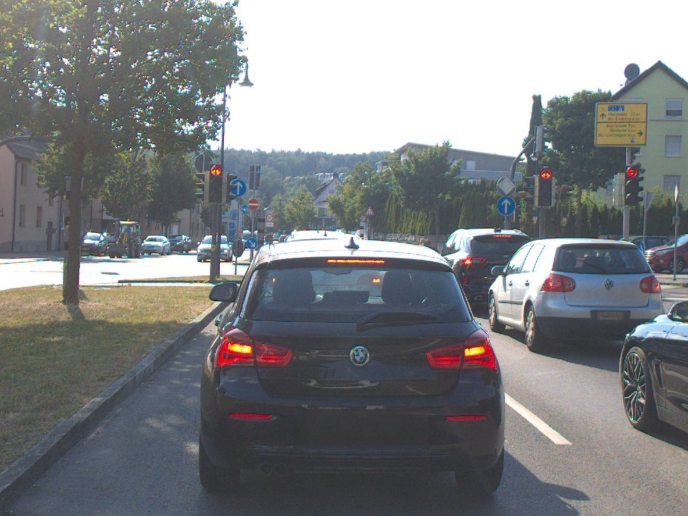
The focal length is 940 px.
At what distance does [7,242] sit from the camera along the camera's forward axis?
60.1 m

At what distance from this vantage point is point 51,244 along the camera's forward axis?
224 ft

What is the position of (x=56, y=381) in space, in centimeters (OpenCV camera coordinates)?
(-261, 107, 850)

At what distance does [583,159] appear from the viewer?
52.3 m

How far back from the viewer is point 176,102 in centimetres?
1589

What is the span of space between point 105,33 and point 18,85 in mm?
1698

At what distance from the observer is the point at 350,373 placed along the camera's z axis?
16.0 feet

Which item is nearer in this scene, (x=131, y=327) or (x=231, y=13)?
(x=131, y=327)

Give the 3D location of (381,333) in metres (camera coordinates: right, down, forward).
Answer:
(0.20, 0.38, 5.01)

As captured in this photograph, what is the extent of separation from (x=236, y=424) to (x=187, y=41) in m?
12.8

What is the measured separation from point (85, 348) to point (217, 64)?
295 inches

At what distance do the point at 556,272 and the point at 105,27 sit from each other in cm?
901

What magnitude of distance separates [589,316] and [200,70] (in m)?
8.40

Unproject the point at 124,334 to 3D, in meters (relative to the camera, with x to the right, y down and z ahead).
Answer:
(-2.94, 0.98, 12.55)

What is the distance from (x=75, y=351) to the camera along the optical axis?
35.1 feet

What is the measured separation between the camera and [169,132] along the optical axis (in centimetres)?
1670

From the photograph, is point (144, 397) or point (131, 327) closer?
point (144, 397)

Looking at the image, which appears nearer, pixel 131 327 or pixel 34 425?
pixel 34 425

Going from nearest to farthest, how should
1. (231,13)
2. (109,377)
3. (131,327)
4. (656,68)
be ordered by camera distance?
(109,377), (131,327), (231,13), (656,68)

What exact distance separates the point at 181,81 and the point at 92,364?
26.0 feet

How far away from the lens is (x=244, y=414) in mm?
4909

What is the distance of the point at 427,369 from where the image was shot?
491 cm

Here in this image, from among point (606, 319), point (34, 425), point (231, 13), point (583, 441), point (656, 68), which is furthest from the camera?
point (656, 68)
